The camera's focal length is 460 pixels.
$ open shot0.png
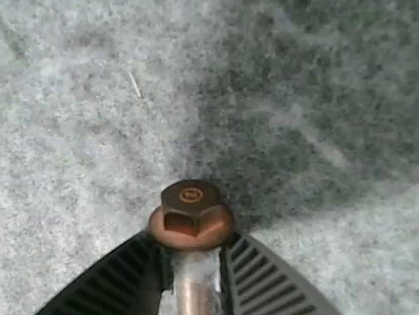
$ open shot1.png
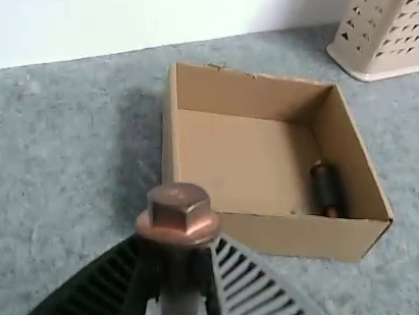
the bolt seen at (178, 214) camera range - 11 cm
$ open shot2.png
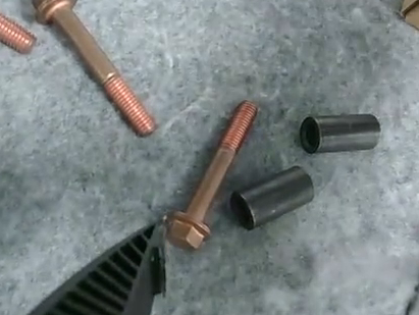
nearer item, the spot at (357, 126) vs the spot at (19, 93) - The spot at (19, 93)
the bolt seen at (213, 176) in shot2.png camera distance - 20 cm
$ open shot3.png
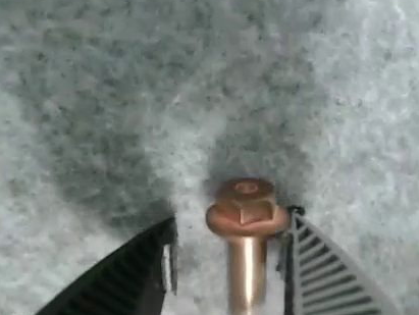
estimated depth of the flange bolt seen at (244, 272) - 11 cm
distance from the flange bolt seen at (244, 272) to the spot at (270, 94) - 5 cm
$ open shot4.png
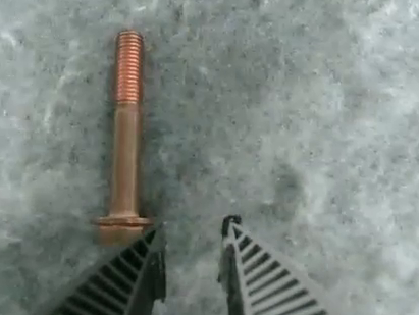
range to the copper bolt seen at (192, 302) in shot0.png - 12 cm
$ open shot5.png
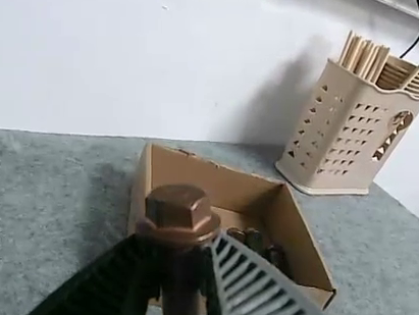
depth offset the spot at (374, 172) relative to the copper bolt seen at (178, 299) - 52 cm
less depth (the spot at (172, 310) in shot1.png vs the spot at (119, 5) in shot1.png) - The spot at (172, 310) in shot1.png
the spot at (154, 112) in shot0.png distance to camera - 11 cm
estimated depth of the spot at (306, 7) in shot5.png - 57 cm
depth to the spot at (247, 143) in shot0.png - 11 cm
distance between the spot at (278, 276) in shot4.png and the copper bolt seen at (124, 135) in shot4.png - 7 cm
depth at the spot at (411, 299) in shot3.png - 15 cm
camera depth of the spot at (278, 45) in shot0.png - 10 cm
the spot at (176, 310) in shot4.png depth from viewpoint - 15 cm
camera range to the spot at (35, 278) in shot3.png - 11 cm
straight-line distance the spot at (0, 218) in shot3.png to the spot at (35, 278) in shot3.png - 2 cm
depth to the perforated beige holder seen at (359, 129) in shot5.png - 57 cm
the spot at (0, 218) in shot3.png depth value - 11 cm
